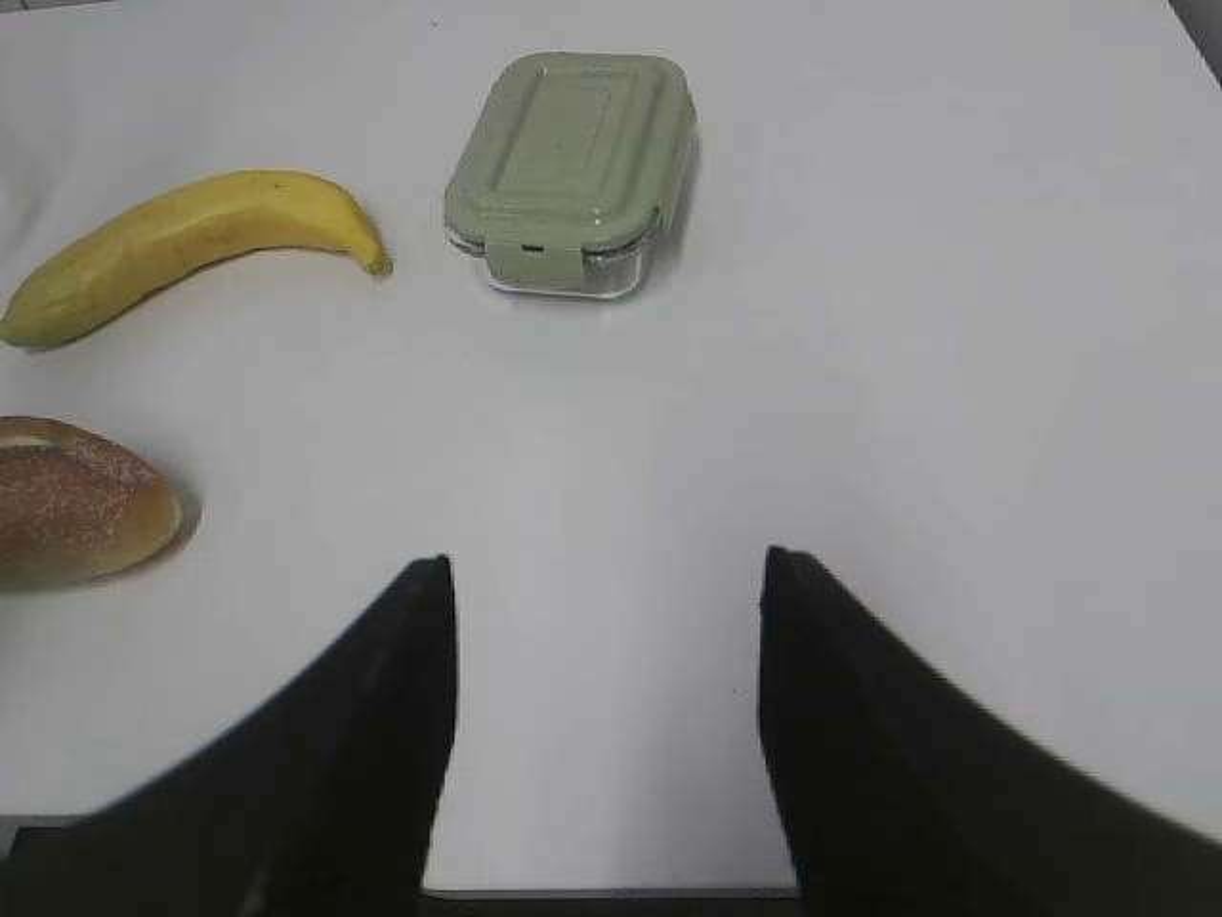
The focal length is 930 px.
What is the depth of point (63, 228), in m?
0.54
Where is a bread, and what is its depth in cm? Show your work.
Position in the image: (77, 501)
Edge pixels: (97, 436), (97, 581)
Apparent span = 581 - 436 = 145 px
True span: about 5.9 cm
Distance from the camera = focal length * true span / apparent span = 930 * 5.9 / 145 = 37.8 cm
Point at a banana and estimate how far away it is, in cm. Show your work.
Position in the image: (193, 237)
Edge pixels: (22, 286), (365, 211)
Apparent span = sqrt((365 - 22)^2 + (286 - 211)^2) = 351 px
True span: about 17.1 cm
Distance from the camera = focal length * true span / apparent span = 930 * 17.1 / 351 = 45.3 cm
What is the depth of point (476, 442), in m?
0.42
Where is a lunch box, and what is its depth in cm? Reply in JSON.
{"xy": [569, 172], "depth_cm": 43.8}
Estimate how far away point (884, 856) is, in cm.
7.6
